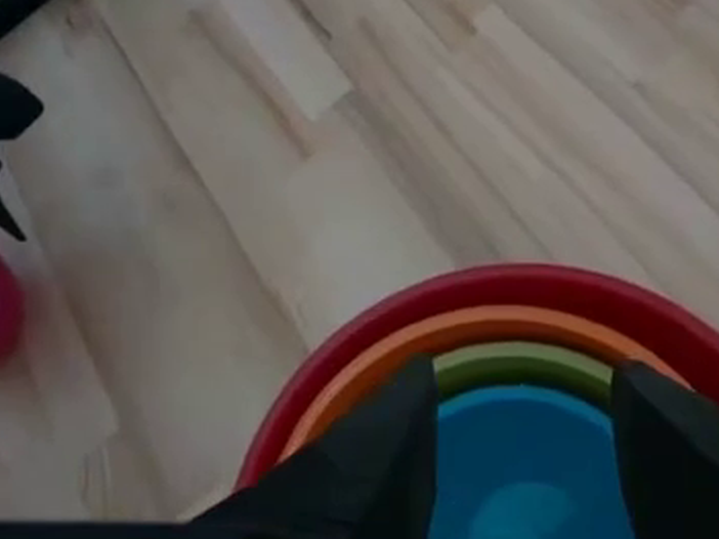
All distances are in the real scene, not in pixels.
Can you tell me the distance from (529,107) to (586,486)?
0.822 feet

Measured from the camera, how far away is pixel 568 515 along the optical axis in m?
0.328

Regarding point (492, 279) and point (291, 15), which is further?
point (291, 15)

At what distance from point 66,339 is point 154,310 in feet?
0.250

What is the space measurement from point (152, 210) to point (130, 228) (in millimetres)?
22

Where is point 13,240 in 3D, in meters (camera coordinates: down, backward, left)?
(-0.023, -0.582, 0.276)

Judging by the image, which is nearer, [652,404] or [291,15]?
[652,404]

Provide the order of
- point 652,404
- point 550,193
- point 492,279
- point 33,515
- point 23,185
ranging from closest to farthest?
point 652,404 < point 492,279 < point 550,193 < point 33,515 < point 23,185

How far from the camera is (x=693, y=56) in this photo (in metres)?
0.406

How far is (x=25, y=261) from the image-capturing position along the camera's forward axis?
1.866 feet

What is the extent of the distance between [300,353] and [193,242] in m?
0.127

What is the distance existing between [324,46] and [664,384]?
0.477 metres

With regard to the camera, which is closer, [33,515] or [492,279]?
[492,279]

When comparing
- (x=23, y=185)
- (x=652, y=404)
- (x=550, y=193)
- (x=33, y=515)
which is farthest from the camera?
(x=23, y=185)

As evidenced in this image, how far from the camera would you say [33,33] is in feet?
2.133

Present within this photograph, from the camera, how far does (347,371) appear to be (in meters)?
0.319

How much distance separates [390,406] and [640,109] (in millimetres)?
391

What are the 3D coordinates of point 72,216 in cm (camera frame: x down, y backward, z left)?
(-4.2, -56.4, 22.4)

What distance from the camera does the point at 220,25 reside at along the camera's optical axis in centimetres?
56.9

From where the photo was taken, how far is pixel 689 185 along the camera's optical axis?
383 mm

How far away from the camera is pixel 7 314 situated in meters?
0.519

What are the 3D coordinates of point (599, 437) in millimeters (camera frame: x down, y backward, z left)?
(81, -307, -116)

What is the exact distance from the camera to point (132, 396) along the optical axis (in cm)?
49.2
